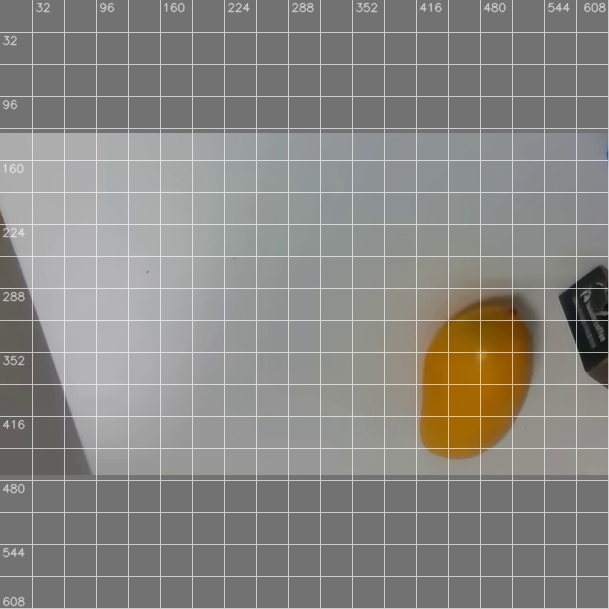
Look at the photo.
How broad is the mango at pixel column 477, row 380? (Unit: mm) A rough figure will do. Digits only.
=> 67
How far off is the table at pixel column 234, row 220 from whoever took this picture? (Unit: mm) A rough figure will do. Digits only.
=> 439
